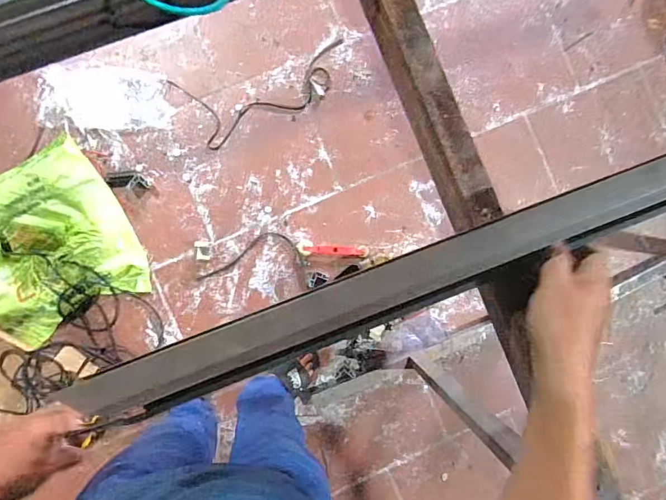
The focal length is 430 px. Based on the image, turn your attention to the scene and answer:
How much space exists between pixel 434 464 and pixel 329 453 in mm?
314

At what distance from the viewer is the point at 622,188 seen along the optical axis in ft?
1.267

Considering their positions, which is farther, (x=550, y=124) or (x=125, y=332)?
(x=550, y=124)

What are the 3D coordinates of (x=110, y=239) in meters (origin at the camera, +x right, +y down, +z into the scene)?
(-0.618, -0.030, 1.200)

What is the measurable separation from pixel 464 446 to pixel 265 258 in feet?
2.617

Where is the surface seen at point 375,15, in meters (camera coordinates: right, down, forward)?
(0.045, -0.249, 0.461)

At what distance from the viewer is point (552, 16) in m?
1.330

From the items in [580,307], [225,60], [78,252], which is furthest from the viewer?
[225,60]

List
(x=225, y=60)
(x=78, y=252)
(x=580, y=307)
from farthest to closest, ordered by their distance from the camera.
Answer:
(x=225, y=60)
(x=78, y=252)
(x=580, y=307)

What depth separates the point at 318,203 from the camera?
1277 millimetres

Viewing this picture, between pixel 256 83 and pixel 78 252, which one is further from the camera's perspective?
pixel 256 83

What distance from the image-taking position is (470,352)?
1236 mm

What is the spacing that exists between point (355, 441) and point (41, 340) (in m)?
0.929

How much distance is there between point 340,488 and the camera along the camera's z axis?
1257mm

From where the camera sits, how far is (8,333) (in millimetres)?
1174

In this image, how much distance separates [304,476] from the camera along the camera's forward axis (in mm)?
589

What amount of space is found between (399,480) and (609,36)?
1497 mm

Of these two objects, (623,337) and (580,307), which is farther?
(623,337)

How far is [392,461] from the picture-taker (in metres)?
1.285

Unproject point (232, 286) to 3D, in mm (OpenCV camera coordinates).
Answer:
(-292, 107, 1260)

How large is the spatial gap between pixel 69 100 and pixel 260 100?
541mm

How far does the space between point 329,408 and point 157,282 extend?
0.616m

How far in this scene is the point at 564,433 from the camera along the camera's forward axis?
0.358m
